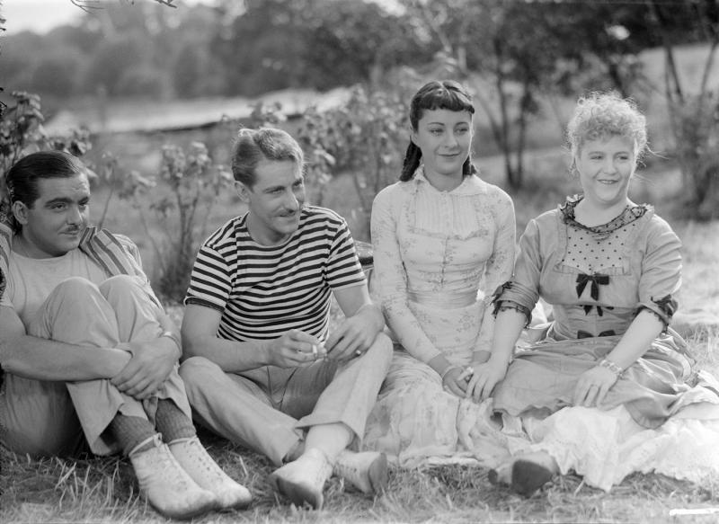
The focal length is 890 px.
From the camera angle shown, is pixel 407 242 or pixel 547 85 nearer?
pixel 407 242

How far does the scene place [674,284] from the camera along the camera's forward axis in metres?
2.67

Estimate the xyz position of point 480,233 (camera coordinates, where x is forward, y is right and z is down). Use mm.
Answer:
(2965, 403, -96)

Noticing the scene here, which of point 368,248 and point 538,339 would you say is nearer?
point 538,339

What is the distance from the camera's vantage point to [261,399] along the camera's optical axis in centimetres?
279

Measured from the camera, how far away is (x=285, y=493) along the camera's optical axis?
231cm

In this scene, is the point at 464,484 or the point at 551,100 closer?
the point at 464,484

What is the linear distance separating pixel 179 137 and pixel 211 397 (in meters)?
7.56

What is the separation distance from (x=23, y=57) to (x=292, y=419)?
25.3 metres

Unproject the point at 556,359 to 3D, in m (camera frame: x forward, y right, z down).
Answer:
(2.73, 0.61, 0.30)

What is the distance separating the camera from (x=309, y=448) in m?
2.45

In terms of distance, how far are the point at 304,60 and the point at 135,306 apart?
8157 mm

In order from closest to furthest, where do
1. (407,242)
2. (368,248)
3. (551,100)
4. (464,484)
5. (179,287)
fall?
(464,484), (407,242), (368,248), (179,287), (551,100)

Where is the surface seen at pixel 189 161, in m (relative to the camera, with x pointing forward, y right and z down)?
(4.57, -0.87, -0.52)

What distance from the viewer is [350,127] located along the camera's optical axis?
5.02 meters

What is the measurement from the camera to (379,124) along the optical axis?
16.4ft

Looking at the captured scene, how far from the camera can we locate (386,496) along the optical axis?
94.5 inches

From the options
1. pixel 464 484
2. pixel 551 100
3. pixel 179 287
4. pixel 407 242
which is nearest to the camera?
pixel 464 484

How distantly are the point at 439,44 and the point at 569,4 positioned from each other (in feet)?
3.91

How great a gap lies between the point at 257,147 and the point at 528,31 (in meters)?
5.62

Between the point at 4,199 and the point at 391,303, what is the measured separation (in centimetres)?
146

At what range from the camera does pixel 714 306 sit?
4242 millimetres

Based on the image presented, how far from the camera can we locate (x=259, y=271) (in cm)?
283
